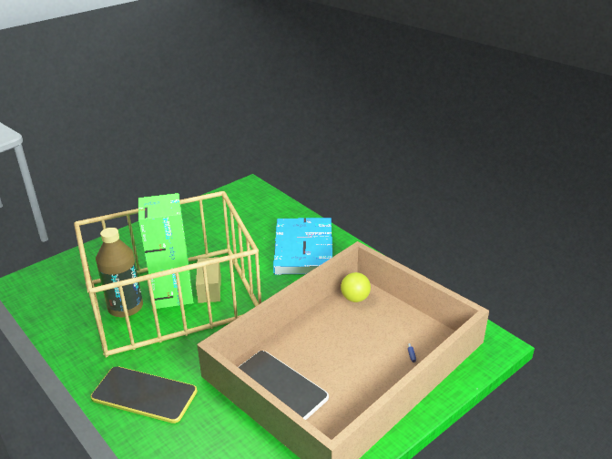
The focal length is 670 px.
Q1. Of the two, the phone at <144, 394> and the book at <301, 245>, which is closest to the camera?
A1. The phone, I think.

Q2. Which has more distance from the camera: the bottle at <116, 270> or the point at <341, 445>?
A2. The bottle at <116, 270> is more distant.

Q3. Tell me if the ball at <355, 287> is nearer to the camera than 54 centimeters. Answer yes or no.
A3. no

